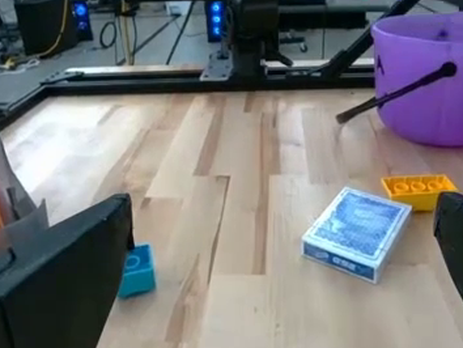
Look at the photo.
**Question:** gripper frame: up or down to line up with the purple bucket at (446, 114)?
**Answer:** Down.

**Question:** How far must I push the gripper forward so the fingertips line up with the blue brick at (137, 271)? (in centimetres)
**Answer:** About 17cm.

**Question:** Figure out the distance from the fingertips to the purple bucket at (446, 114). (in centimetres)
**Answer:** About 43cm.

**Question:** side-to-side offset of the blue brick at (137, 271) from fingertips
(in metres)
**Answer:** 0.09m left.

